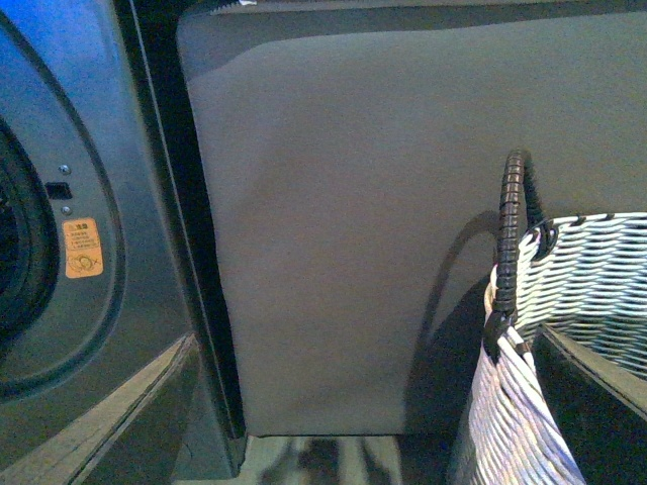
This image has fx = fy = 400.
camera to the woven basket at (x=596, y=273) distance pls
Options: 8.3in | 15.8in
15.8in
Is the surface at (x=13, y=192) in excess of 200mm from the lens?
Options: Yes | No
Yes
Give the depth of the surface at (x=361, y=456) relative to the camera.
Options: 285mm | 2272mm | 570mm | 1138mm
570mm
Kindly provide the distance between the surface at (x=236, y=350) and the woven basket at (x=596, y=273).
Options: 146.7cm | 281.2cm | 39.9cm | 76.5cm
39.9cm
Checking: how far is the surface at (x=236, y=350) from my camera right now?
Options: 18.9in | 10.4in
18.9in
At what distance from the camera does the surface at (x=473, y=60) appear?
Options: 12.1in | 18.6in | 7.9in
12.1in
